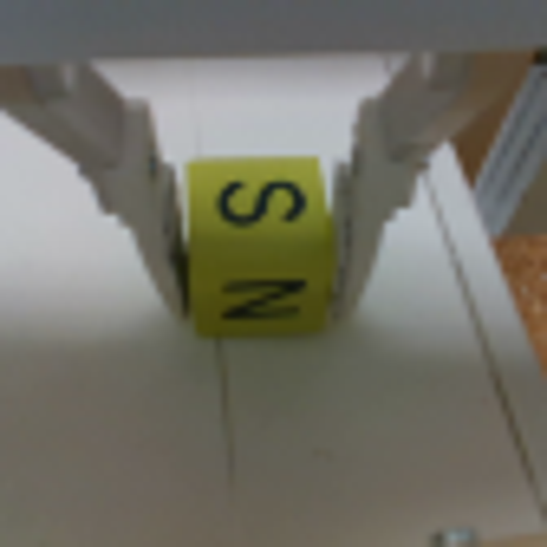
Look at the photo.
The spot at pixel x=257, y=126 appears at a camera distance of 21.8 centimetres.
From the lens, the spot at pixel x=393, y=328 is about 18.5 centimetres away.
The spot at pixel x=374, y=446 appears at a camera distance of 16.6 centimetres.
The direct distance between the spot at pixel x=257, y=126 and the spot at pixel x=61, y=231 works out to 6.9 centimetres.
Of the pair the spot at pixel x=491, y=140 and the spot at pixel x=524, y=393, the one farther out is the spot at pixel x=491, y=140.
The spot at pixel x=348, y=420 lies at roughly 17.0 centimetres from the camera.
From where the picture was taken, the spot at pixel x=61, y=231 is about 19.5 centimetres away.
